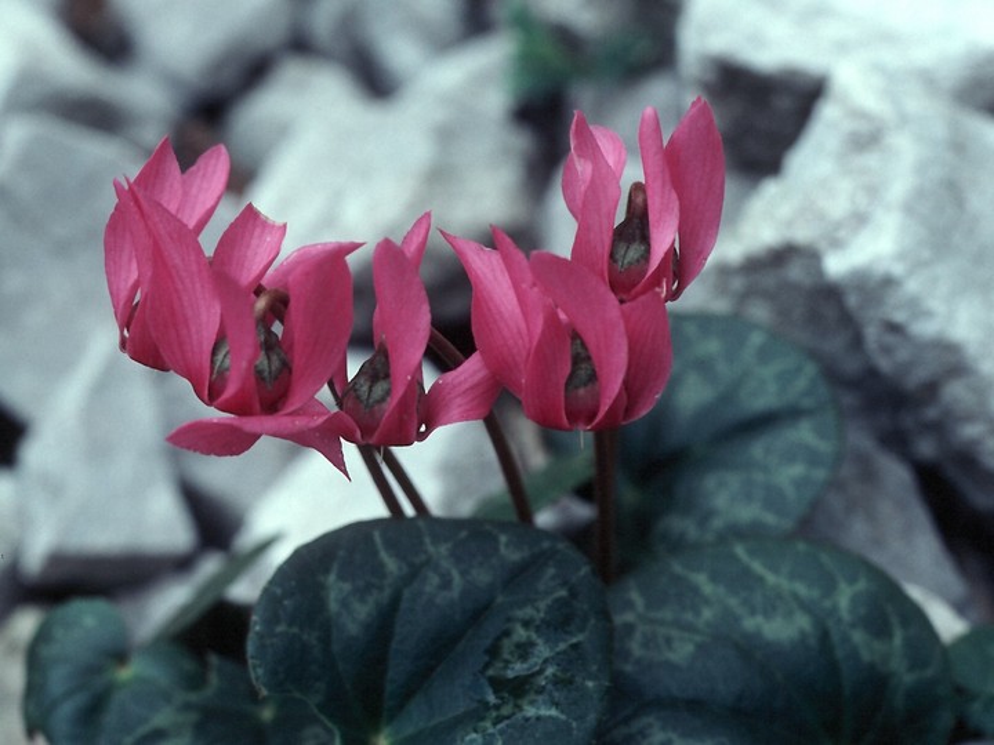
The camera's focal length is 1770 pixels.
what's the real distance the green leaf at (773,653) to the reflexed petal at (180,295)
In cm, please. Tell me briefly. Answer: Around 7 cm.
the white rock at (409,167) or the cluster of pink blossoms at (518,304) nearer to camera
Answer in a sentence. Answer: The cluster of pink blossoms sits closer.
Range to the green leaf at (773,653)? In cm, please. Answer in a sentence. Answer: I'd estimate 18 cm.
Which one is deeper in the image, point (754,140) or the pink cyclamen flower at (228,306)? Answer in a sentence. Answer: The more distant is point (754,140).
